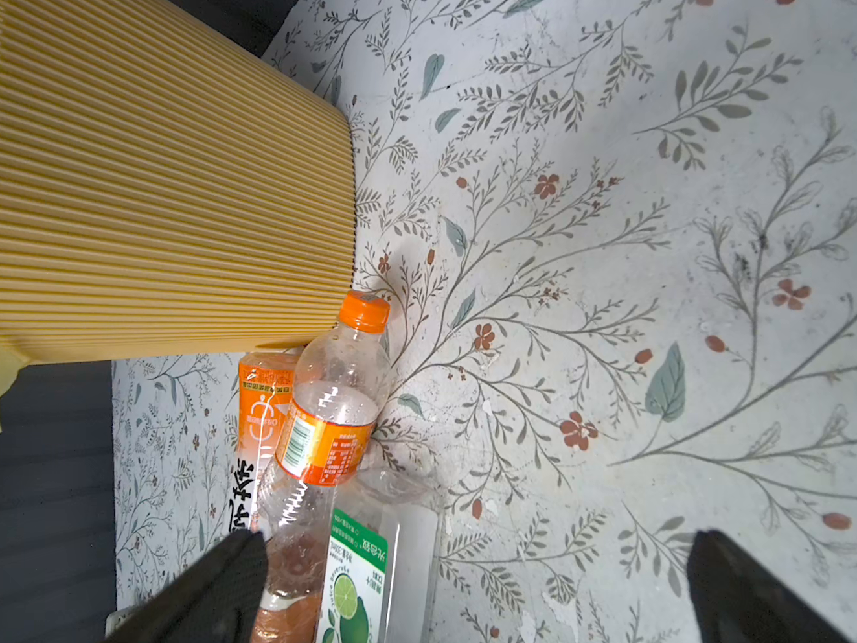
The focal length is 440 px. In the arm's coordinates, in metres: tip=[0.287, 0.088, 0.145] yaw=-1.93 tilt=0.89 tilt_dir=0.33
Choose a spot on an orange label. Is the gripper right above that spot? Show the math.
Orange label: pixel (321, 448)
Going straight down, the gripper lands at: (654, 464)
Offset right in the image ≈ -0.186 m
Offset up in the image ≈ -0.002 m
Image right, in the arm's axes = (cos(yaw), sin(yaw)) = (cos(-1.93), sin(-1.93)) = (-0.352, -0.936)
Image up, in the arm's axes = (-sin(yaw), cos(yaw)) = (0.936, -0.352)
Move = offset right × image right + offset up × image up = -0.186 × (-0.352, -0.936) + (-0.002) × (0.936, -0.352) = (0.064, 0.175) m
Target = tip + move = (0.287, 0.088) + (0.064, 0.175) = (0.351, 0.263) m
Length of the move = √(0.064² + 0.175²) = 0.186 m
Lined up (within 0.02 m)? 0.186 ≥ 0.02, so no
